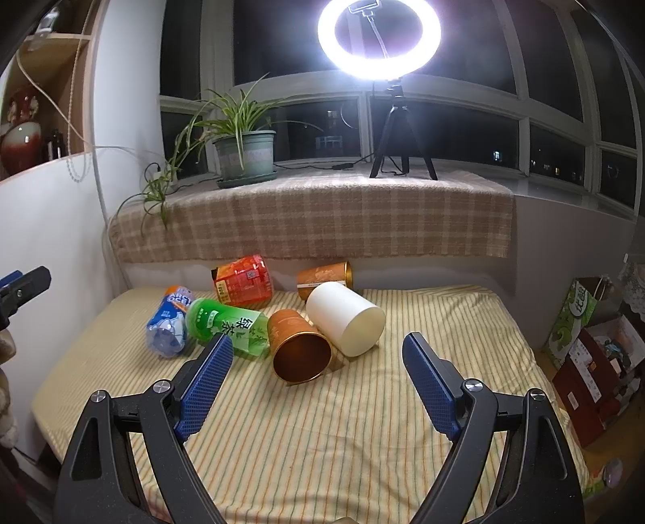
**What horizontal direction, left or right, takes the green bottle to the white cup in this picture?**
right

**The gripper's maximum opening is 3cm. Is the white cup narrow enough to go between the fingers? True or false?**
False.

